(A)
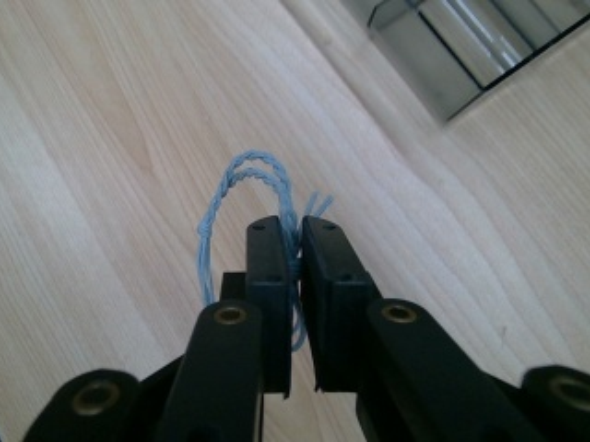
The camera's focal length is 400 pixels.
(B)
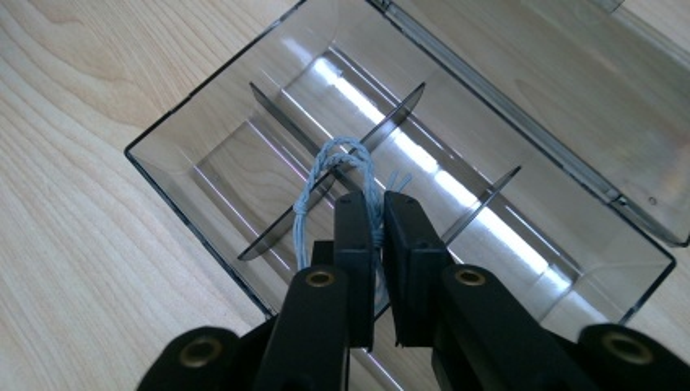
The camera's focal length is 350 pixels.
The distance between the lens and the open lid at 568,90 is 19 cm.
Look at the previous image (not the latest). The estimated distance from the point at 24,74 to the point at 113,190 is 8 cm.
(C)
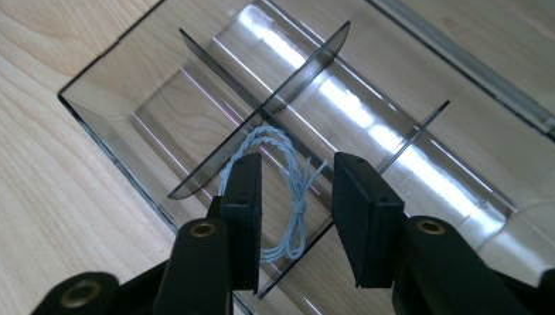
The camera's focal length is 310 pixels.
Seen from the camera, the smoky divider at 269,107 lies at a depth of 15 cm.
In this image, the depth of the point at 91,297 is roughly 5 cm.
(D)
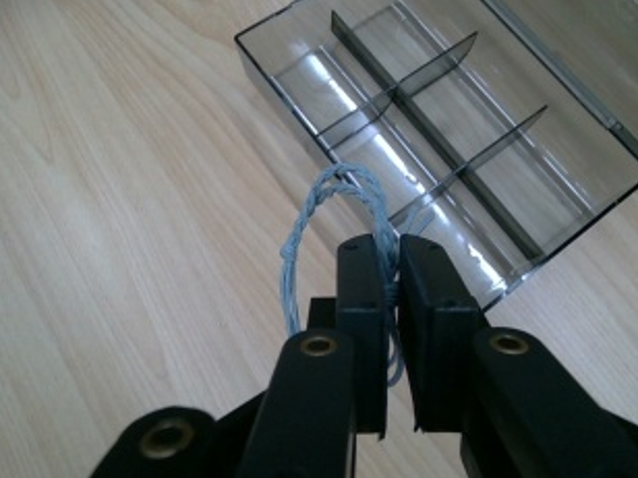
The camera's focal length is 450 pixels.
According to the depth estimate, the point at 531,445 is 5 cm from the camera.
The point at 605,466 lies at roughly 5 cm from the camera.
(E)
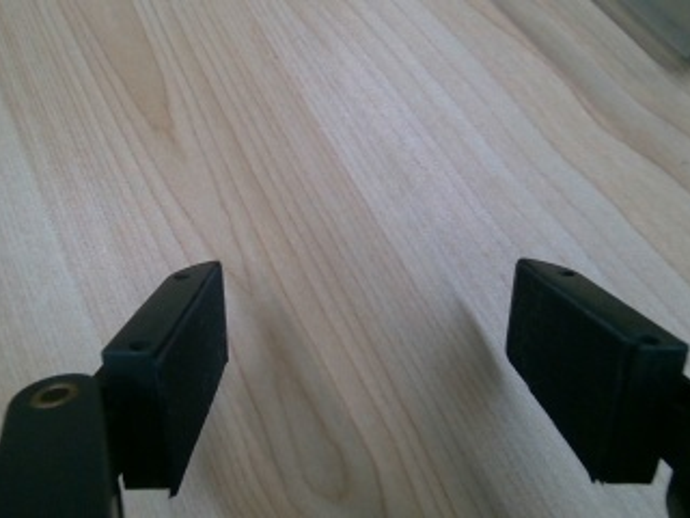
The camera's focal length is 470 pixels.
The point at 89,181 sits 13 cm from the camera.
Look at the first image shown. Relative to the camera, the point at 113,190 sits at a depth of 19 cm.
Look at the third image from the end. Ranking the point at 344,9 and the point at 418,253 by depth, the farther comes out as the point at 344,9.
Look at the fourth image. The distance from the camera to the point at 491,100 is 27 cm.
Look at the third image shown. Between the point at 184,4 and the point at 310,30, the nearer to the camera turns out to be the point at 184,4.
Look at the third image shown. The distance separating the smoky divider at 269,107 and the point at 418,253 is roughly 10 cm.
